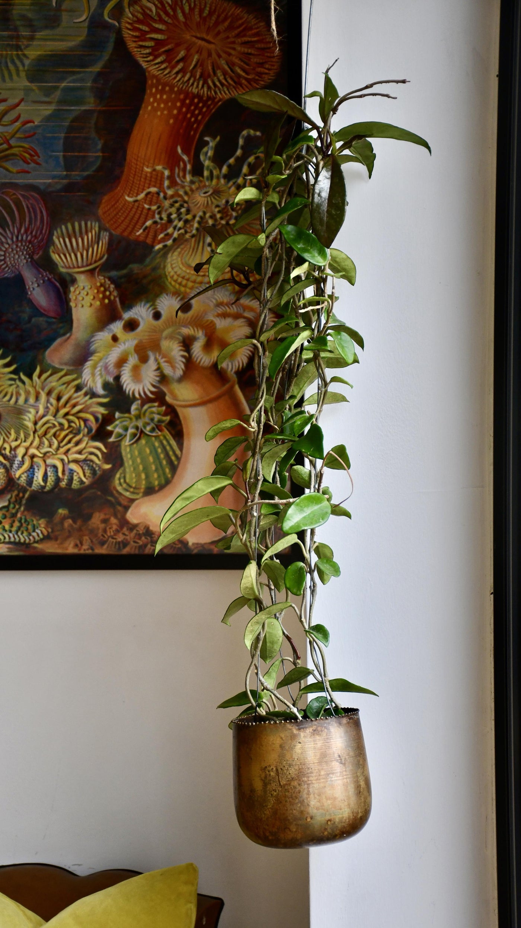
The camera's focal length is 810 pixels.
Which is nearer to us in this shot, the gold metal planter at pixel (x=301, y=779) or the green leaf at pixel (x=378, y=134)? gold metal planter
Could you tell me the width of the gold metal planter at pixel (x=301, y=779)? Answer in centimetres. 15.3
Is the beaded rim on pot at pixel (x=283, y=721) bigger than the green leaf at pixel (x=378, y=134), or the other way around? beaded rim on pot
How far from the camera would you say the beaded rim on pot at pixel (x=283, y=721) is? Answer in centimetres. 94.4
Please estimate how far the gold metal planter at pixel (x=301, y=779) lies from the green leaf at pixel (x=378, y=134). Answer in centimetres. 81.1
